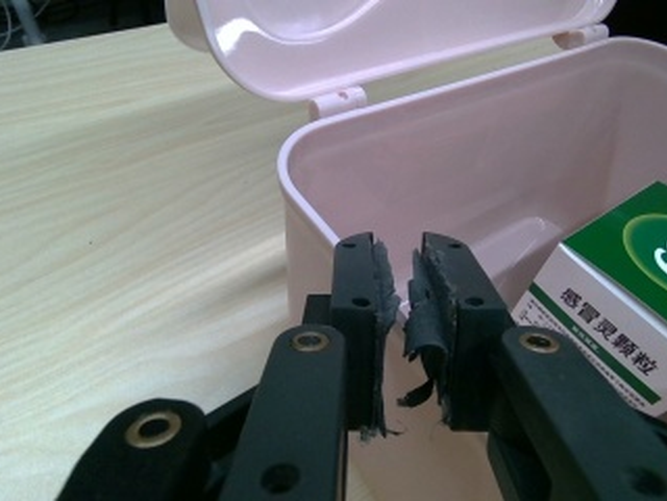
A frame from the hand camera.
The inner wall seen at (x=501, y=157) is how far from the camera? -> Around 226 mm.
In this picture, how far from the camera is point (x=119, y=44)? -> Around 417 mm.
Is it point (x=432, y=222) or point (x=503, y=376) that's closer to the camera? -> Point (x=503, y=376).
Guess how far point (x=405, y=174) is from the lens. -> Around 191 mm.
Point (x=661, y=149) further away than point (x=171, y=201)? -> Nope.
